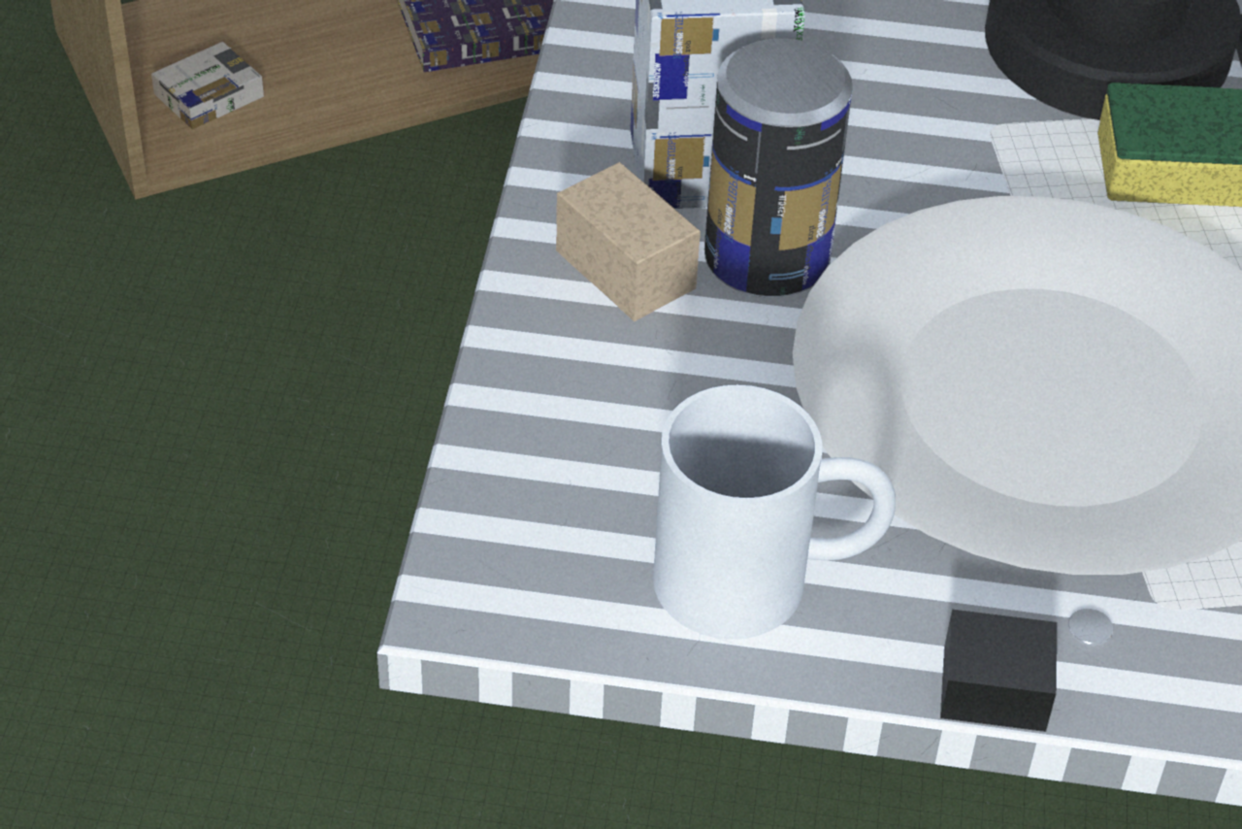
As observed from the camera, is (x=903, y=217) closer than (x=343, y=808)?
Yes

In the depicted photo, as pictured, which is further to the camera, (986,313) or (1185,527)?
(986,313)

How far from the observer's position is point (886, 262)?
4.063 feet

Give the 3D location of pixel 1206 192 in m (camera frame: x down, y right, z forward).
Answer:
(-0.119, 0.313, 1.290)

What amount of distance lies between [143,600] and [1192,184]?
1.004 meters

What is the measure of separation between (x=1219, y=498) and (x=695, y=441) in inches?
10.11

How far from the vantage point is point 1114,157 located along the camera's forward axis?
128.4cm

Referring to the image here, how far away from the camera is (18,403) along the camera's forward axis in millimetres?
2105

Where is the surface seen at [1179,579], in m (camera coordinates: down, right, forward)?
(0.076, 0.259, 1.119)

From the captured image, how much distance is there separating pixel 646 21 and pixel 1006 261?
0.736ft

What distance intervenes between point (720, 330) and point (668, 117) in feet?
0.373

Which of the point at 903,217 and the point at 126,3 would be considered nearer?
the point at 903,217

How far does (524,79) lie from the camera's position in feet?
7.912

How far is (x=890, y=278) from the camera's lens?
1.234 m

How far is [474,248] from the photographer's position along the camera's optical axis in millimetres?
2259

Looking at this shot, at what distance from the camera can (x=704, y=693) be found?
3.498 feet

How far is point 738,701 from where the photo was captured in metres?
1.065

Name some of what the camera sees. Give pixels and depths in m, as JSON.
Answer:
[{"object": "plate", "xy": [1036, 381], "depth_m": 1.198}, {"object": "block", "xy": [999, 670], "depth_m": 1.044}]
